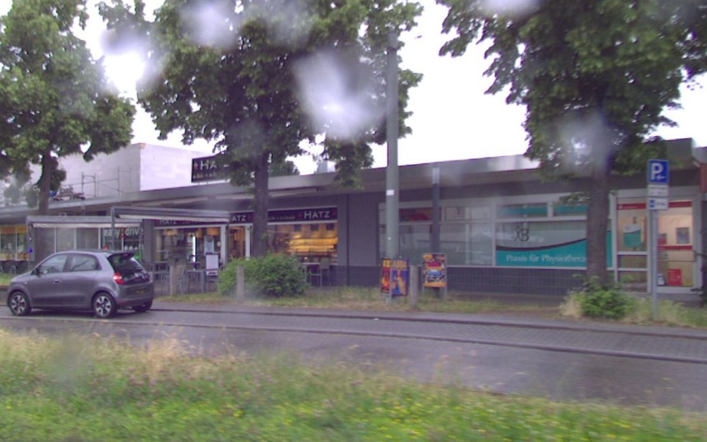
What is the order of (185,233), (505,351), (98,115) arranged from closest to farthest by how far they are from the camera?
(505,351) → (98,115) → (185,233)

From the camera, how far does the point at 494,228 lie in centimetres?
2132

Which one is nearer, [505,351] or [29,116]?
[505,351]

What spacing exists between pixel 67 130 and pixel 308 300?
1162 centimetres

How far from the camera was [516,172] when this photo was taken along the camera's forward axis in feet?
65.5

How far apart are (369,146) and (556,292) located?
6841 mm

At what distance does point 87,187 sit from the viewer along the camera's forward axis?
3238 centimetres

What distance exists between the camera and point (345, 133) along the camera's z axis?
1671cm

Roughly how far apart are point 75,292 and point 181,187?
59.9 ft

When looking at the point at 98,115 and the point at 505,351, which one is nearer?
the point at 505,351

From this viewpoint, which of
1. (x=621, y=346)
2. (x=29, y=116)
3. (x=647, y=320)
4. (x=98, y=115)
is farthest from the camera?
(x=98, y=115)

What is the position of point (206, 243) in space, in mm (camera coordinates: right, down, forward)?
(-7374, 1099, 32701)

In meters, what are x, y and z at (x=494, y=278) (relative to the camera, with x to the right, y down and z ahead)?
(4.16, 1.68, 21.14)

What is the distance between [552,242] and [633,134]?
5.84 metres

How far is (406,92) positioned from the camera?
18423mm

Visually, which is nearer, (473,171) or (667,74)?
(667,74)

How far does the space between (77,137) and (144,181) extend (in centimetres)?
715

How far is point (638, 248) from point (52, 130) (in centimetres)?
2107

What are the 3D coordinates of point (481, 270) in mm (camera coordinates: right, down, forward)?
(3811, 1499, 21353)

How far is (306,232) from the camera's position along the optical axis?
32.5m

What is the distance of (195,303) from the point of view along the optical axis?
17524mm

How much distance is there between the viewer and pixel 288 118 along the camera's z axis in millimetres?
18788

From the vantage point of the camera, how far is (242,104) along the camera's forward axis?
17.7m
